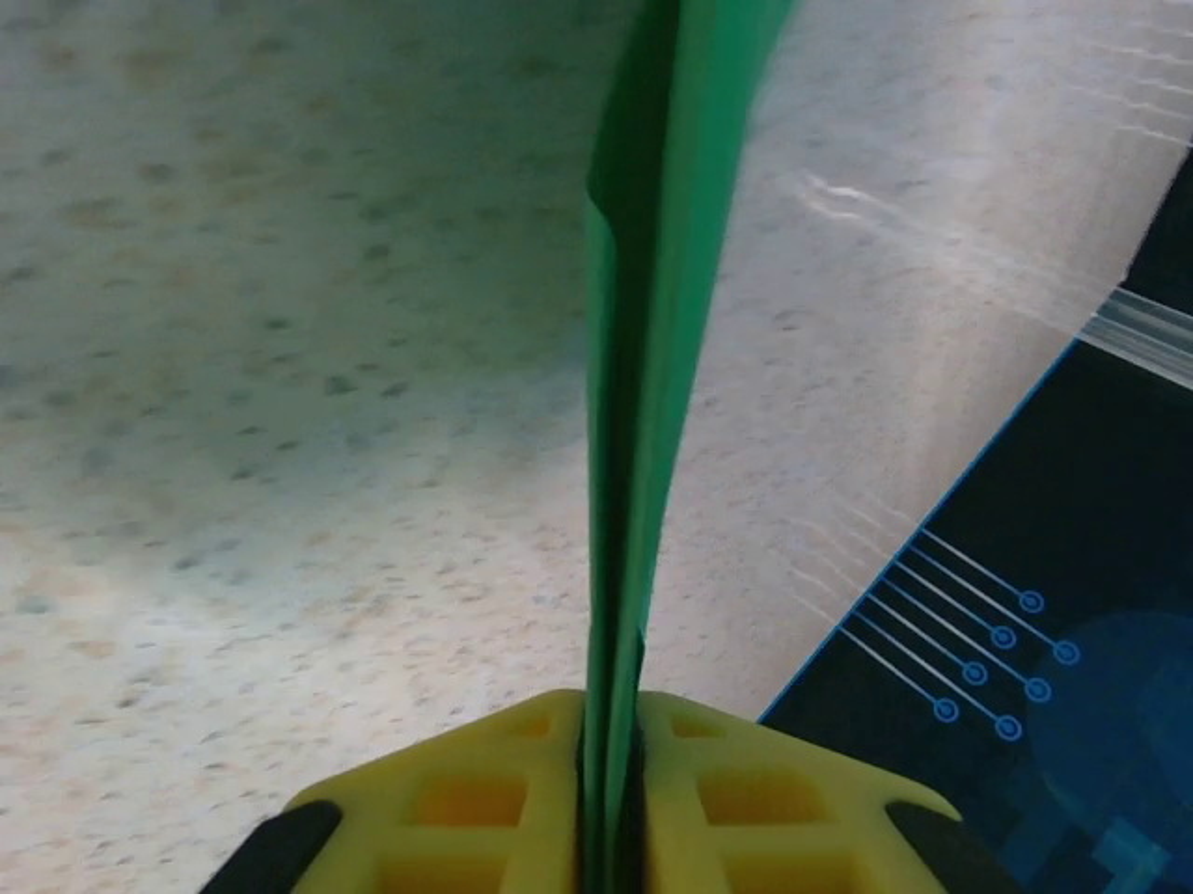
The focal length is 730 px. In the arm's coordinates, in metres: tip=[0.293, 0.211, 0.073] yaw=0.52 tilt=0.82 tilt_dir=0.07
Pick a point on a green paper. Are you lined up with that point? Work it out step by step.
Green paper: pixel (673, 129)
Going straight down, the gripper lands at: (363, 483)
Error right in the picture ≈ 0.070 m
Error up in the picture ≈ 0.042 m
Picture right, in the arm's axes = (cos(yaw), sin(yaw)) = (cos(0.52), sin(0.52)) = (0.868, 0.497)
Picture up, in the arm's axes = (-sin(yaw), cos(yaw)) = (-0.497, 0.868)
Move = error right × picture right + error up × picture up = 0.070 × (0.868, 0.497) + 0.042 × (-0.497, 0.868) = (0.040, 0.071) m
Goal = tip + move = (0.293, 0.211) + (0.040, 0.071) = (0.333, 0.282) m
Length of the move = √(0.040² + 0.071²) = 0.081 m
Lined up (within 0.02 m)? 0.081 ≥ 0.02, so no
